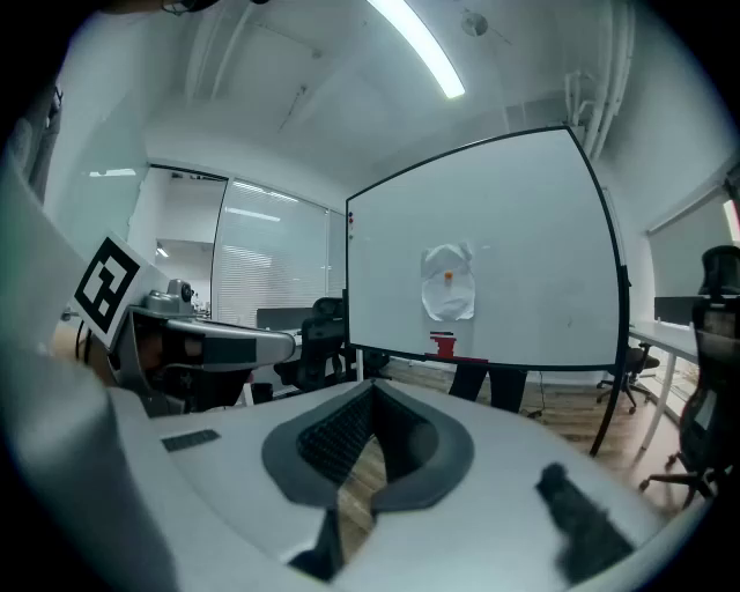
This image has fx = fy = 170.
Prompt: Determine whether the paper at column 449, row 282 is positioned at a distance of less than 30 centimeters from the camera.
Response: No.

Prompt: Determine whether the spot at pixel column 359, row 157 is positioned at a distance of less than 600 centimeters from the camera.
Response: Yes.

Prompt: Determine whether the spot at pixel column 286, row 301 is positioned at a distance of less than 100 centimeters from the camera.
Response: No.

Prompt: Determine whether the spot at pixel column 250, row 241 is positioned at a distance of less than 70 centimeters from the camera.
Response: No.

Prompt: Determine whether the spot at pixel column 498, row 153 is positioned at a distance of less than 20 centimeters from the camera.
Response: No.

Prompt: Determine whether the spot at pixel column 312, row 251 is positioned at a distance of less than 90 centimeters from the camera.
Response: No.

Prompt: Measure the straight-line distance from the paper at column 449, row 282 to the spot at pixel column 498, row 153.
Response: Roughly 57.3 centimeters.

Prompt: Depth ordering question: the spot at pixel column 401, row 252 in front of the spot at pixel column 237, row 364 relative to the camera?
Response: No.

